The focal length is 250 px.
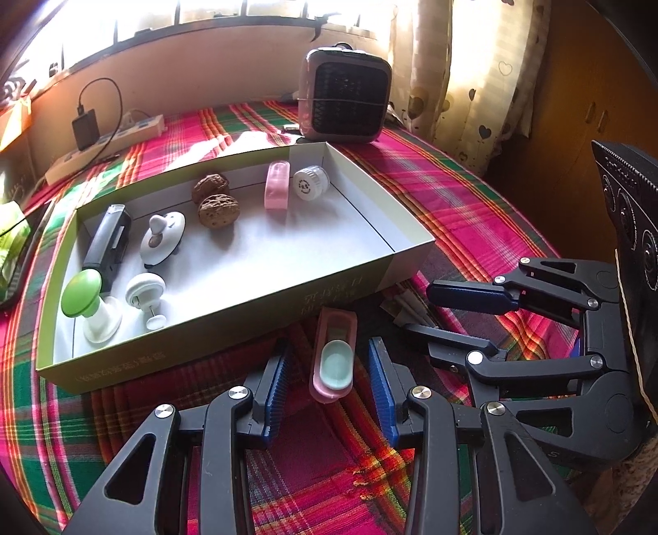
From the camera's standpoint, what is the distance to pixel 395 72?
1.333 feet

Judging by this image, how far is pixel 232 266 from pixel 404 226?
0.379 feet

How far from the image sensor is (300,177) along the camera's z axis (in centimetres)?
19.0

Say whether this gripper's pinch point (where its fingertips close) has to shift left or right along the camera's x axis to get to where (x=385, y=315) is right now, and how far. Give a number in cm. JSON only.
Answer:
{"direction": "right", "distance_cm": 3.4}

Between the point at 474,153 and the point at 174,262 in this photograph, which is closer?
the point at 174,262

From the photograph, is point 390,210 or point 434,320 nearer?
point 434,320

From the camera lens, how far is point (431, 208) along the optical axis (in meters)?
0.235

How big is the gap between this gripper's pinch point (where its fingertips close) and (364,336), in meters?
0.021

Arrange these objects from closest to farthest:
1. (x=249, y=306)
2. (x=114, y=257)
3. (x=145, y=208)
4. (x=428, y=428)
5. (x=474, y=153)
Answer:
(x=428, y=428), (x=249, y=306), (x=114, y=257), (x=145, y=208), (x=474, y=153)

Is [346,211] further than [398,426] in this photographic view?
Yes

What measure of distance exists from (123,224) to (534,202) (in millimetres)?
1076

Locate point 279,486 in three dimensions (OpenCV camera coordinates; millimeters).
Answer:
(-22, 91, 83)

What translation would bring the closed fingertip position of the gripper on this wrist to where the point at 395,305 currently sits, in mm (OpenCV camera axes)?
(41, -19, 21)

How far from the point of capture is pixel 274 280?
152 millimetres

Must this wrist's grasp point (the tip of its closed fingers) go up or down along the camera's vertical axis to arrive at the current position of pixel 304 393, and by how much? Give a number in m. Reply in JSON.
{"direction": "down", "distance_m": 0.020}

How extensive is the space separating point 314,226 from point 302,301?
0.277 ft

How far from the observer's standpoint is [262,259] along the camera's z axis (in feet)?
0.525

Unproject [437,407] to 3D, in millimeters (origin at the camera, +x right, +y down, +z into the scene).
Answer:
(34, 40, 68)

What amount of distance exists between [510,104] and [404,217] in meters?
0.845

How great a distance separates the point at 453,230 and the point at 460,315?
9.7cm

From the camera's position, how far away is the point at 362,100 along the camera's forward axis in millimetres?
256

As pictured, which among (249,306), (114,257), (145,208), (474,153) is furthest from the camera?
(474,153)

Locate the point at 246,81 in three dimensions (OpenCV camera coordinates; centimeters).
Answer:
(-17.6, -42.4, 39.8)

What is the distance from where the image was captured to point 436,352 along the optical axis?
0.114m

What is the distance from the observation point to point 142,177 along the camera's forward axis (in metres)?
0.214

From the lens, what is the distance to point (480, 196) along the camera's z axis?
0.920ft

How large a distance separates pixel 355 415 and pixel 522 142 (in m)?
1.033
